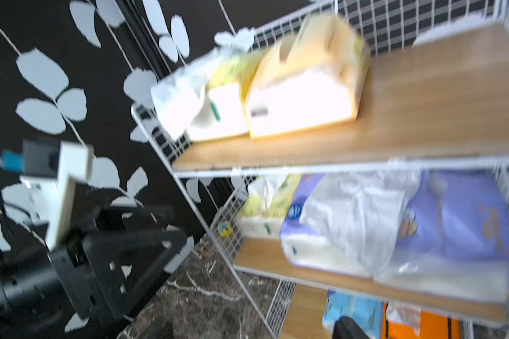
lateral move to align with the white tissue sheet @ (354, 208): Right 9.7 centimetres.
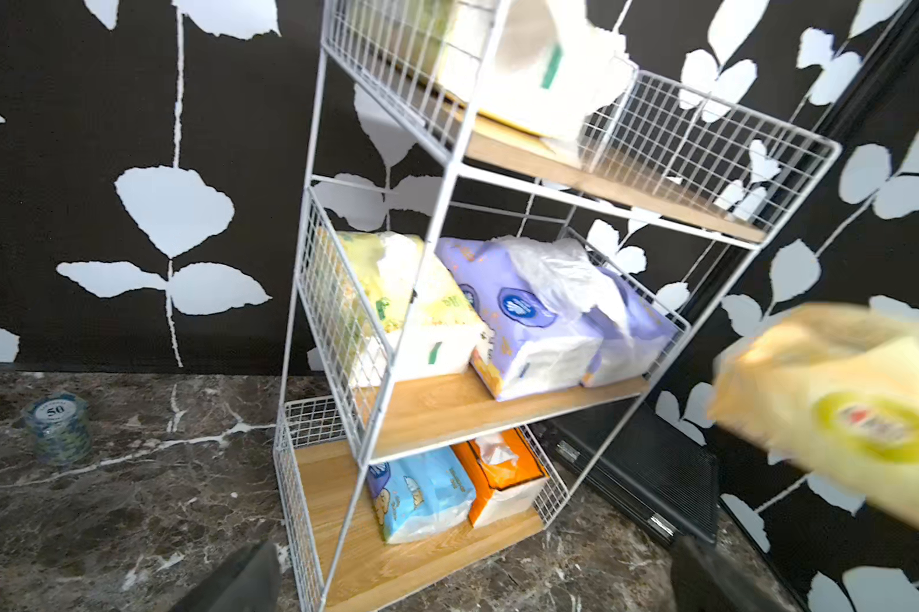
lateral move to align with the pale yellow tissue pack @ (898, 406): Right 16.1 centimetres.
